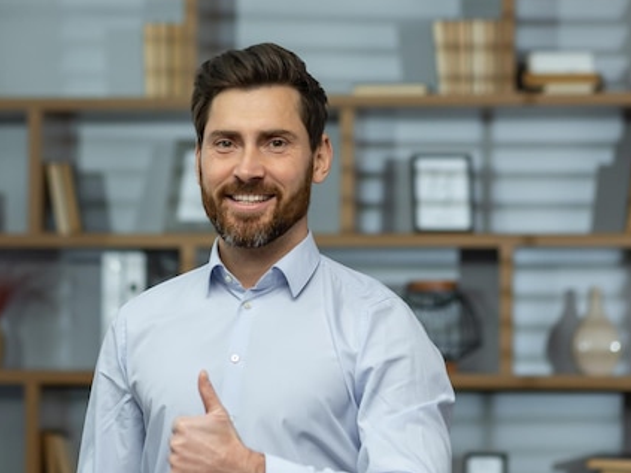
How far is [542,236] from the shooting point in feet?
15.0

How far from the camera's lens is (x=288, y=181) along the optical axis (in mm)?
1846

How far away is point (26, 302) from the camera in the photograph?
4928mm

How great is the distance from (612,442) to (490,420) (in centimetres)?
37

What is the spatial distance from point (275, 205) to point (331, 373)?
21 centimetres

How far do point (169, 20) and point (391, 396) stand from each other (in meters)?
3.30

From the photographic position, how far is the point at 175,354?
190cm

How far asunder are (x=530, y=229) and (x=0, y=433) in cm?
176

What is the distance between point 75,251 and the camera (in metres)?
4.91

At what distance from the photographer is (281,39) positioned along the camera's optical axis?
4.90 metres

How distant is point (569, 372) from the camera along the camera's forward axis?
4.78 metres

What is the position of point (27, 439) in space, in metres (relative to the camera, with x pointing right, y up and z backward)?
(-0.85, -0.60, -4.64)

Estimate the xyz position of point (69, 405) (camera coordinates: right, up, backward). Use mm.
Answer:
(-761, -521, -4856)

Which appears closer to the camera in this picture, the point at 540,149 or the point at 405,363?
the point at 405,363

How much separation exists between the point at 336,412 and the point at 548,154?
10.1ft

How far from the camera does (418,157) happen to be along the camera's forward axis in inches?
187

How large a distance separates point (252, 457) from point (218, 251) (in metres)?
0.37

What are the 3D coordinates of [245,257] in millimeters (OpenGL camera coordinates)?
(-86, -26, -1929)

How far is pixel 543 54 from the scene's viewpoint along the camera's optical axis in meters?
4.64

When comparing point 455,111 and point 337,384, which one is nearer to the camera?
point 337,384

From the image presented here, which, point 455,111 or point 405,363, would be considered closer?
point 405,363
